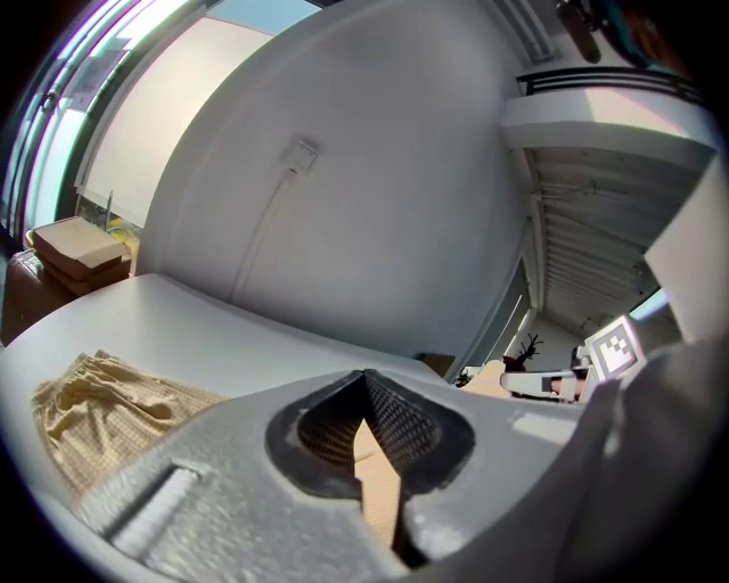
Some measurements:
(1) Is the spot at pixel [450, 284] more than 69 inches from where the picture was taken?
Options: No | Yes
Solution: No
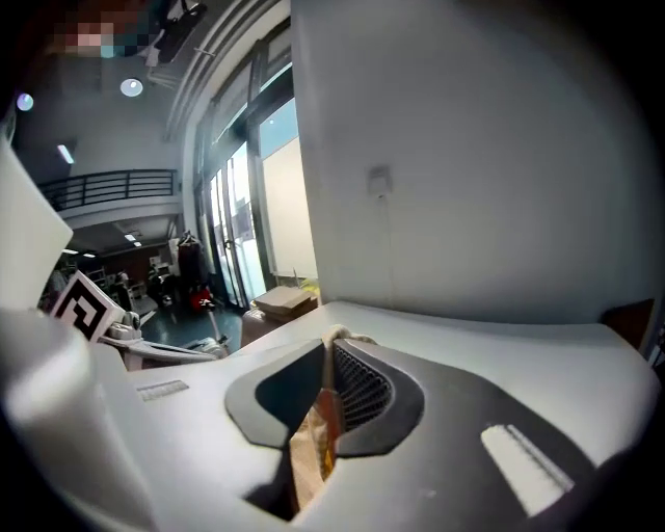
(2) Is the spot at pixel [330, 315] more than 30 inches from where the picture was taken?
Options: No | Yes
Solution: No
